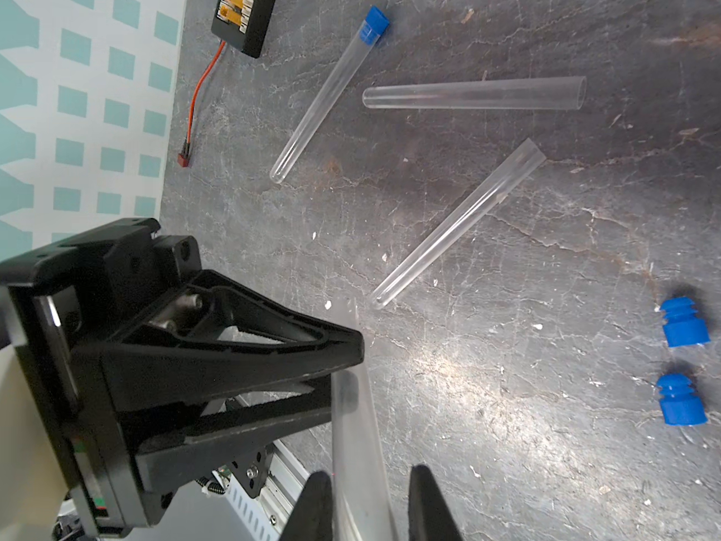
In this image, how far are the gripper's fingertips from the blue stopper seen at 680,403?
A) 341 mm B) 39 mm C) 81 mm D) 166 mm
D
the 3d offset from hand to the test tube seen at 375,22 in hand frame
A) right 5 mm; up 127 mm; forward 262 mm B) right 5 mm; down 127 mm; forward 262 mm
A
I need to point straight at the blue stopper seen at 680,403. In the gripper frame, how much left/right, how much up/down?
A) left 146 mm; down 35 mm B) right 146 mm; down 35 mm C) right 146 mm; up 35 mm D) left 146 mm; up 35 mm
B
